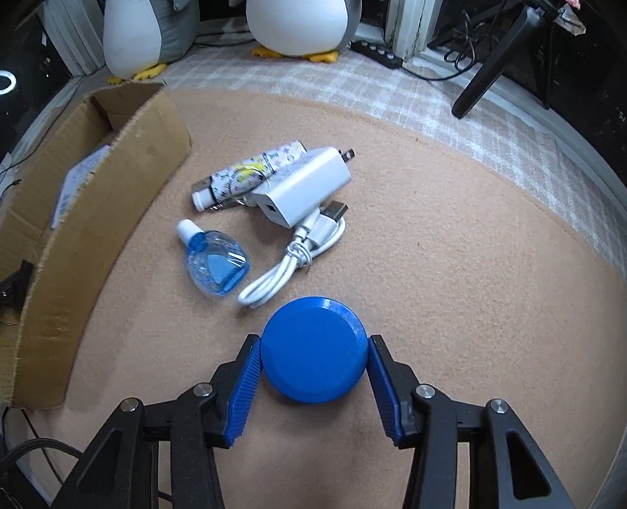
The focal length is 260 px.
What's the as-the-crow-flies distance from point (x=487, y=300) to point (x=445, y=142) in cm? 13.4
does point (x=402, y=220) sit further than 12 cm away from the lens Yes.
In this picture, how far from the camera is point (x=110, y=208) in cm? 12.4
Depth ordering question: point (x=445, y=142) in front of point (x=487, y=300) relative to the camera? No.
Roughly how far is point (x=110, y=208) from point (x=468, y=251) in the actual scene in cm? 23.2
